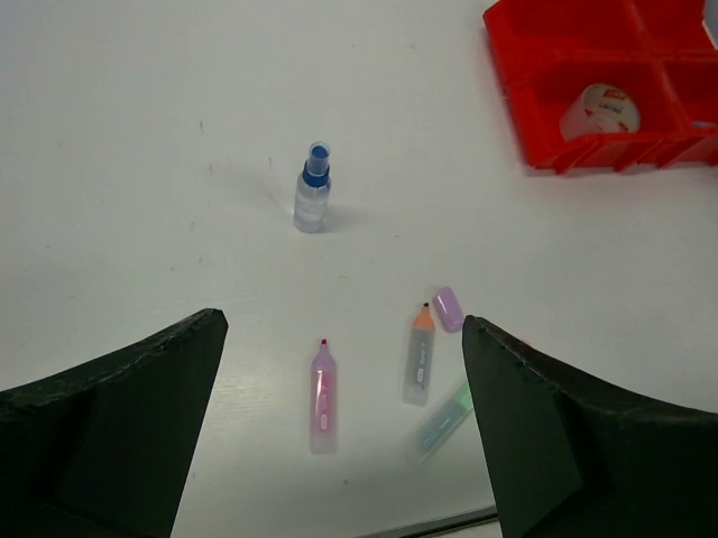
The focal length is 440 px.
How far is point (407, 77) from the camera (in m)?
0.562
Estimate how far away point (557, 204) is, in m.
0.537
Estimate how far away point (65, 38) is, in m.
0.493
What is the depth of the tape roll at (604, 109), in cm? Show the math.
Actual size ≈ 9.3 cm
Edges: (563, 114), (635, 105)
Size in the image = √((635 - 563)² + (114 - 105)²) = 73 px
Distance = focal length · actual size / size in the image = 440 · 9.3 / 73 = 56.1 cm
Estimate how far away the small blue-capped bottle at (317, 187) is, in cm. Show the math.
Actual size ≈ 2.8 cm
Edges: (298, 185), (329, 189)
Size in the image = √((329 - 298)² + (189 - 185)²) = 31 px
Distance = focal length · actual size / size in the image = 440 · 2.8 / 31 = 39.7 cm
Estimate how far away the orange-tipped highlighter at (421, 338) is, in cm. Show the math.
Actual size ≈ 10.0 cm
Edges: (414, 403), (425, 303)
Size in the image = √((425 - 414)² + (403 - 303)²) = 101 px
Distance = focal length · actual size / size in the image = 440 · 10.0 / 101 = 43.6 cm
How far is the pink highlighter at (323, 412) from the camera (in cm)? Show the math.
Actual size ≈ 10.3 cm
Edges: (323, 340), (323, 453)
Size in the image = 453 - 340 = 113 px
Distance = focal length · actual size / size in the image = 440 · 10.3 / 113 = 40.1 cm
